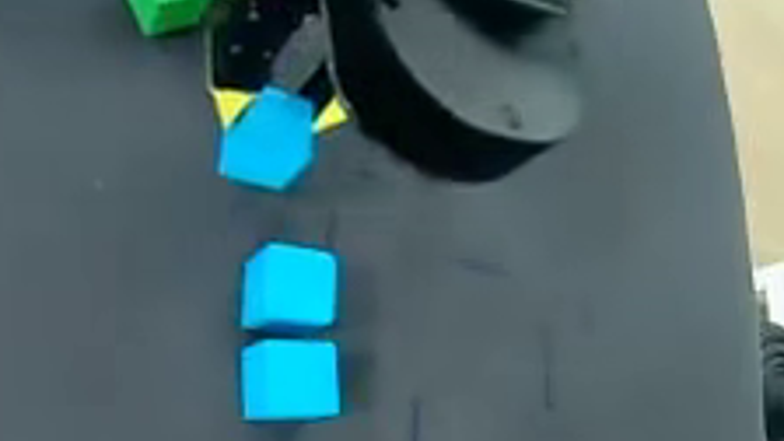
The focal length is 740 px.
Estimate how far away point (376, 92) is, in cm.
17.3
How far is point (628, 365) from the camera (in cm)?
42.6
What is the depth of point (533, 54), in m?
0.186
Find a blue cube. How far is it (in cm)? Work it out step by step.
Location: (292, 379)
Opposite edges: (243, 381), (337, 381)
Size in pixels = 337 − 243 = 94 px
True size ≈ 3.8 cm
Distance = focal length × true size ÷ size in pixels = 740 × 3.8 ÷ 94 = 29.9 cm
